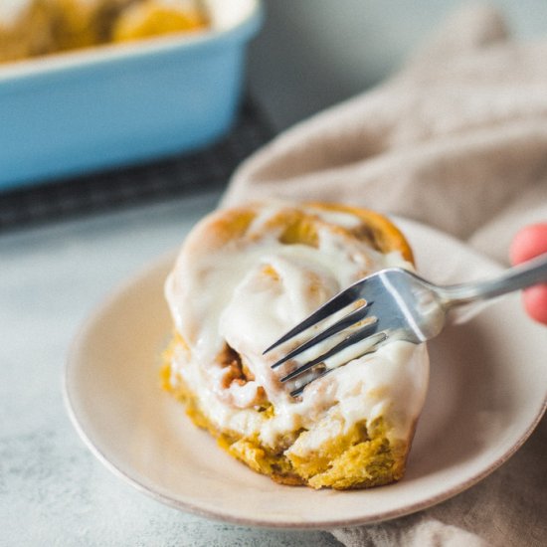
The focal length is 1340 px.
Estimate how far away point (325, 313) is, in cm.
42.6
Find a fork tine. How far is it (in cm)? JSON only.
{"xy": [322, 312], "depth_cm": 42.6}
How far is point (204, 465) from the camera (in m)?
0.438
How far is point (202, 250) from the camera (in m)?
0.465
